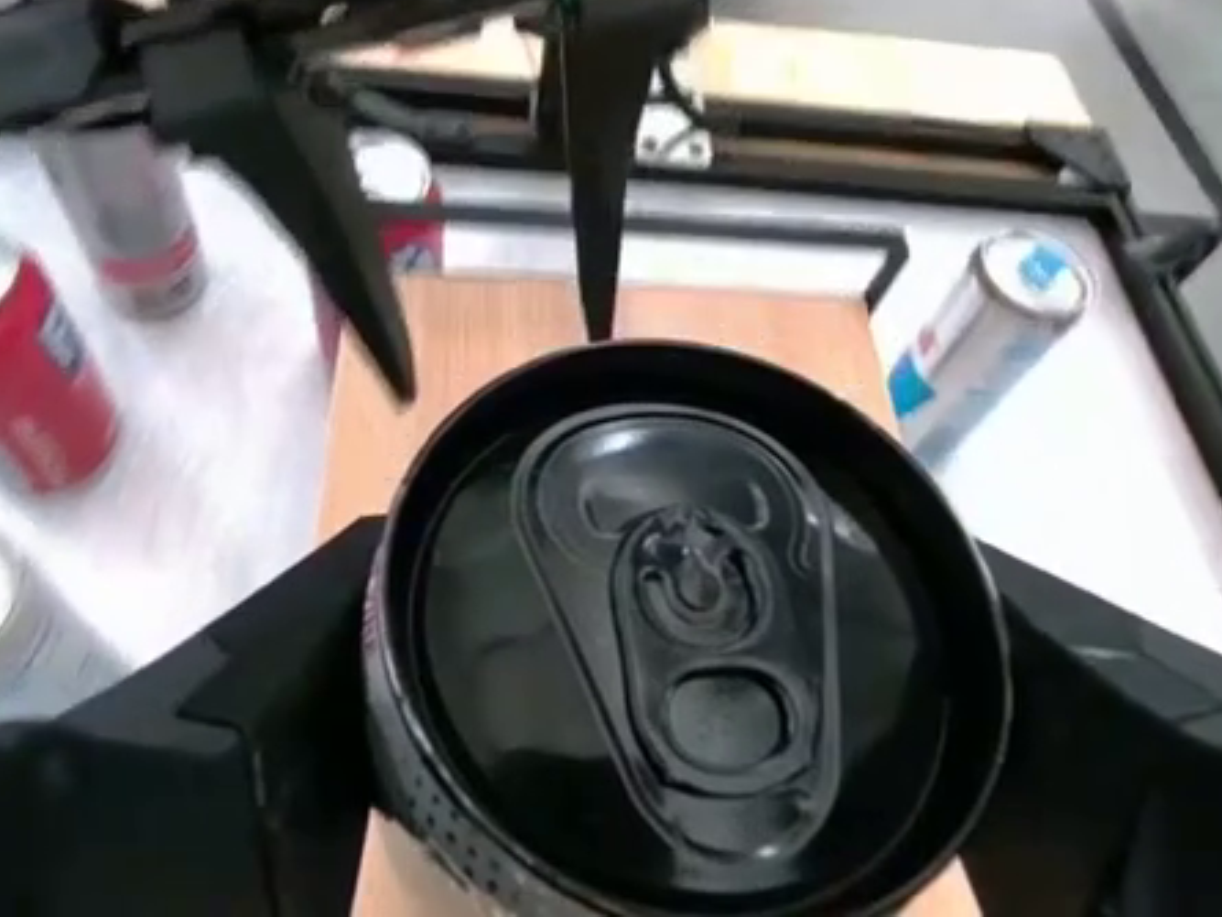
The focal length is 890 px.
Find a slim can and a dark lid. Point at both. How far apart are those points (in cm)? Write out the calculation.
Slim can: pixel (1020, 295), depth ≈ 37.9 cm
Dark lid: pixel (690, 701), depth ≈ 8.1 cm
Gap in the image plane ≈ 20.3 cm
Depth gap = 37.9 - 8.1 = 29.8 cm
Distance = sqrt(gap in the image plane^2 + depth gap^2) = sqrt(20.3^2 + 29.8^2) = 36.1 cm
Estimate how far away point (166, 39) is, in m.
0.174
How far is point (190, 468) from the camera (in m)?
0.436
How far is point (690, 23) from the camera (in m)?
0.179
